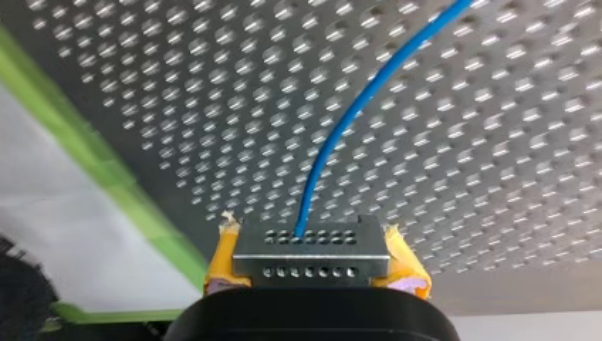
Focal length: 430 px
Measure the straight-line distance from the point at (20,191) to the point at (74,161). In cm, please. roughly 11.9 cm
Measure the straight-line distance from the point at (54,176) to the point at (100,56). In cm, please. roughly 16.3 cm
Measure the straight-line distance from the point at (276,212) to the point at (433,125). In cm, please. roughly 14.3 cm
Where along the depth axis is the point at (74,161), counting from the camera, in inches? roughly 13.9 in
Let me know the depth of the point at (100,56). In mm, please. roughly 272 mm
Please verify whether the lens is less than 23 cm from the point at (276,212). no
